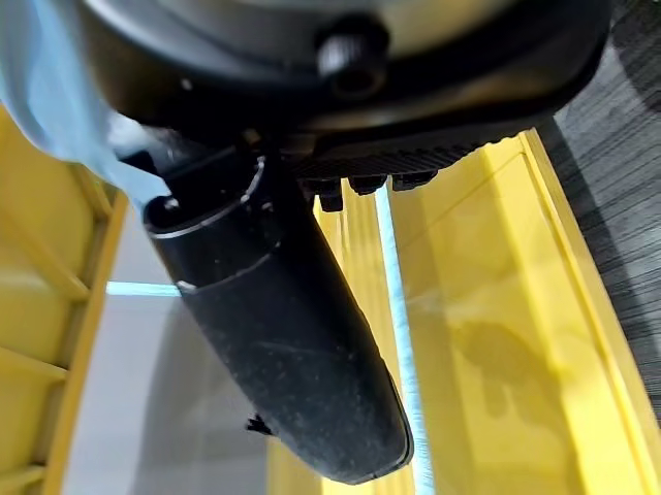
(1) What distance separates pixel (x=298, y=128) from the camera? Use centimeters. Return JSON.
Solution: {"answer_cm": 6.0}
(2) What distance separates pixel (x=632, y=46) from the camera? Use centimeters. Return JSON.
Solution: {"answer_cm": 52.2}
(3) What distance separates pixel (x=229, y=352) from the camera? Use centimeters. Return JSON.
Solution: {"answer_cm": 6.5}
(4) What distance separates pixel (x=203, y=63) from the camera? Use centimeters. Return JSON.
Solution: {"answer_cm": 4.9}
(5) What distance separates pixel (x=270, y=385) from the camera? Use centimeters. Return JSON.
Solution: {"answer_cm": 6.8}
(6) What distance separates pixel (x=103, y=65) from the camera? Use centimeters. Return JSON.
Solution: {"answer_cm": 5.0}
